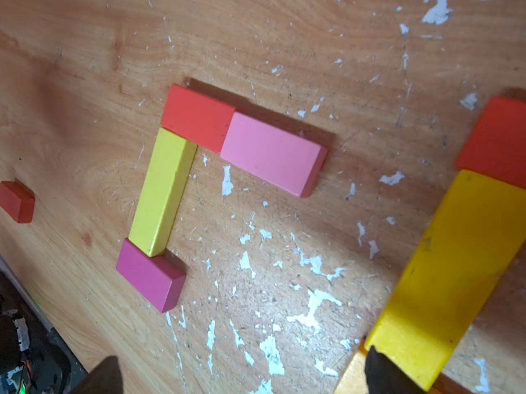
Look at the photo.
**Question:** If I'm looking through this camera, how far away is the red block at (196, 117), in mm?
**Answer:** 188 millimetres

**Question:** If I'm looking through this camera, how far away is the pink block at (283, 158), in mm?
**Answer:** 157 millimetres

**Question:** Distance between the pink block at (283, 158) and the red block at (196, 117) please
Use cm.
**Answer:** 7.1 centimetres

